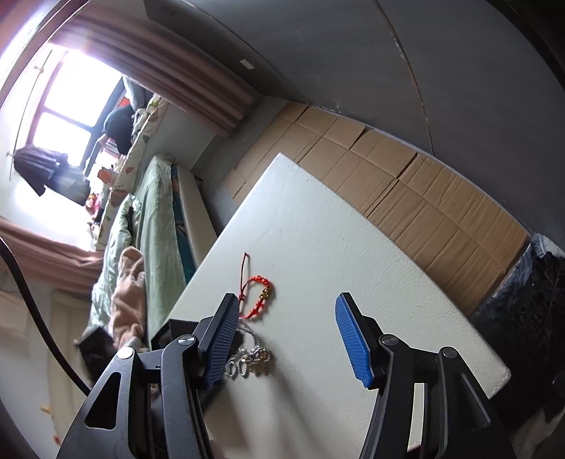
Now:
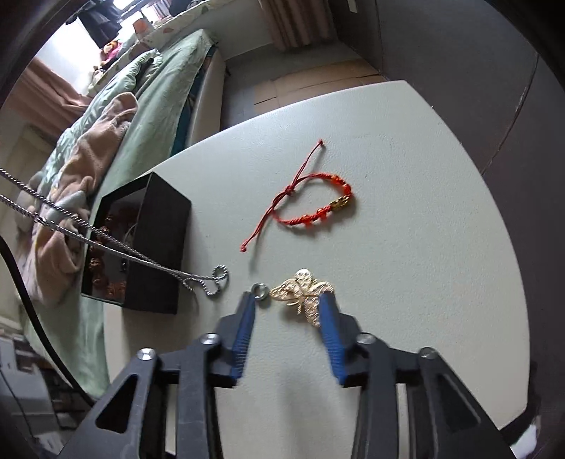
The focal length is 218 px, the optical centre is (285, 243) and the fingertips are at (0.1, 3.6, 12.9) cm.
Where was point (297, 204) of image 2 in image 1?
[248, 303]
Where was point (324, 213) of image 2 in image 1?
[260, 303]
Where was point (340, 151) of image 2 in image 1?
[256, 254]
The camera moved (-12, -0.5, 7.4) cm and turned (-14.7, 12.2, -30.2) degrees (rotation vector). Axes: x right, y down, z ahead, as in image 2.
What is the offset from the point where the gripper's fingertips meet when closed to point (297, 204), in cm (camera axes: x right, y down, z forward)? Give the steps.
Same point in image 1: (248, 303)
Lens distortion: small
With the camera's turn undone = (248, 303) rotated by (14.7, -12.2, 30.2) degrees = (189, 210)
Shift in x = 189 - 297 = -108 px
Pixels from centre = 189 - 285 = -96 px
Depth = (focal length * move right - pixels from centre * move ahead) / shift = (218 * (-12) - (-96) * 7.4) / (-108) = (-2616 - (-710.4)) / (-108) = -1905.6 / (-108) = 17.6 cm
Right of the camera = (x - centre x) * depth / focal length = (297 - 285) * 17.6 / 218 = 1.0 cm
Down from the camera = (y - centre y) * depth / focal length = (204 - 243) * 17.6 / 218 = -3.1 cm
From the fingertips = (right, down, depth) - fingertips = (1.0, -3.1, 17.6) - (0.1, 3.6, 12.9) = (0.9, -6.7, 4.7) cm
Between the fingers? no
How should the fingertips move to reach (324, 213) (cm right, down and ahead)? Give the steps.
Same point in image 1: (260, 303)
Lens distortion: small
With the camera's turn undone = (260, 303) rotated by (14.7, -12.2, 30.2) degrees = (201, 216)
Shift in x = 201 - 324 = -123 px
Pixels from centre = 201 - 285 = -84 px
Depth = (focal length * move right - pixels from centre * move ahead) / shift = (218 * (-12) - (-84) * 7.4) / (-123) = (-2616 - (-621.6)) / (-123) = -1994.4 / (-123) = 16.2 cm
Right of the camera = (x - centre x) * depth / focal length = (324 - 285) * 16.2 / 218 = 2.9 cm
Down from the camera = (y - centre y) * depth / focal length = (213 - 243) * 16.2 / 218 = -2.2 cm
From the fingertips = (right, down, depth) - fingertips = (2.9, -2.2, 16.2) - (0.1, 3.6, 12.9) = (2.8, -5.8, 3.3) cm
Between the fingers? no
